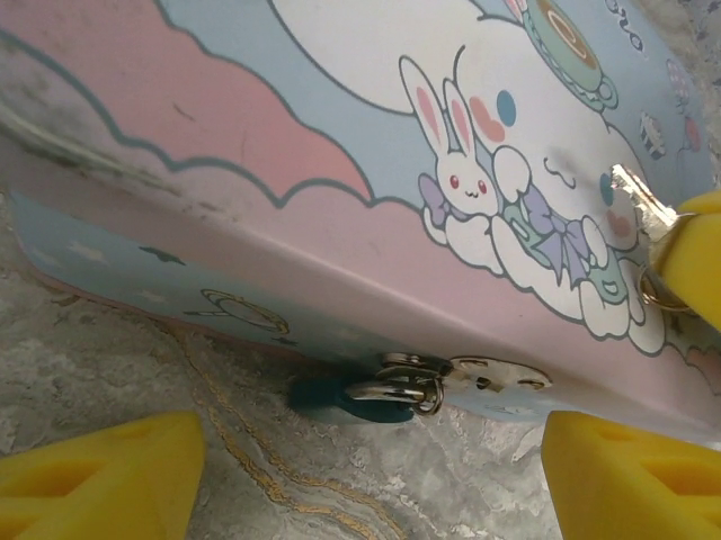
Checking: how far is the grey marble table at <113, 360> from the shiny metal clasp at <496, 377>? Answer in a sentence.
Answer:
The straight-line distance between the grey marble table at <113, 360> and the shiny metal clasp at <496, 377> is 8.5cm.
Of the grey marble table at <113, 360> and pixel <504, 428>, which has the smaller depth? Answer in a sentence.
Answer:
Measured from the camera, the closer of the grey marble table at <113, 360> and pixel <504, 428> is the grey marble table at <113, 360>.
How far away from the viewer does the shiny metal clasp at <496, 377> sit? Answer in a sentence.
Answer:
The shiny metal clasp at <496, 377> lies at roughly 8.6cm from the camera.
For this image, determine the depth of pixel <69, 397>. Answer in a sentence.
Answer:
The depth of pixel <69, 397> is 9.5cm.
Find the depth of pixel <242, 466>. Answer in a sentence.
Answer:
The camera sees pixel <242, 466> at a depth of 11.2cm.
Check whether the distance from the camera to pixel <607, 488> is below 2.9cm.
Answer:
no
